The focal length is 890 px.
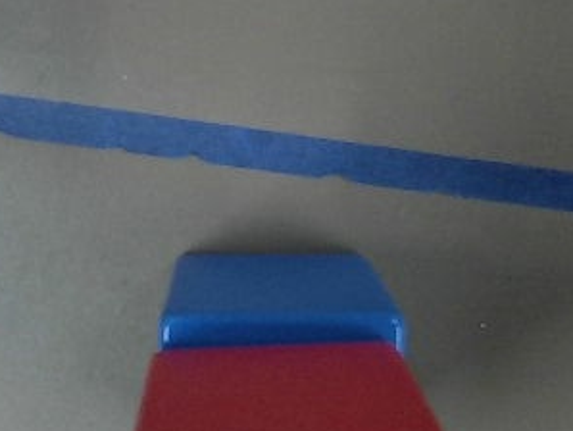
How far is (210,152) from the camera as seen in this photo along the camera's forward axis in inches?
8.57

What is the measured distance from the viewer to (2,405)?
0.228m

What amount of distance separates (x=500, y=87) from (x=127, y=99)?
9.0 centimetres

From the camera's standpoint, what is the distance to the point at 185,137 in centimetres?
21.6

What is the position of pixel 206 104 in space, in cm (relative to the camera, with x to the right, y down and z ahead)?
(-1.9, -2.7, 21.5)

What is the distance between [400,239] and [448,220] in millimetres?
13

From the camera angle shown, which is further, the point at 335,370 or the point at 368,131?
the point at 368,131

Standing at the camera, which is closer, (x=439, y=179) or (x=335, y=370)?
(x=335, y=370)

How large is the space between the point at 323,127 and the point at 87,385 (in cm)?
8.9

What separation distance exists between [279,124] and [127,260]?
0.051 m

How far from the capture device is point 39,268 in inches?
8.70

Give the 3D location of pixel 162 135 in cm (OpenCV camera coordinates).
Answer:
(-3.0, -1.9, 21.6)

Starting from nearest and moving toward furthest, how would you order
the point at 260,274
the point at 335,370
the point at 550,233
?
the point at 335,370 → the point at 260,274 → the point at 550,233

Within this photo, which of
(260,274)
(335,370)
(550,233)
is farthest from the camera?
(550,233)

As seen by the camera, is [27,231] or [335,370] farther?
[27,231]

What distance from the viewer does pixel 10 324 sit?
22.3 cm

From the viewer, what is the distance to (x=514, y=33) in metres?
0.217

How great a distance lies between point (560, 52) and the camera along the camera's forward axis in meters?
0.218

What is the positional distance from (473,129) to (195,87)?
69 millimetres

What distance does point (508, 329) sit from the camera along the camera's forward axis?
9.14 inches

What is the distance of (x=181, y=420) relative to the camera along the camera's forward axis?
148mm

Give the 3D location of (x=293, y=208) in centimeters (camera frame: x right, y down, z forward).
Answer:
(0.2, -0.2, 22.2)

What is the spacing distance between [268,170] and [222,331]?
55 mm
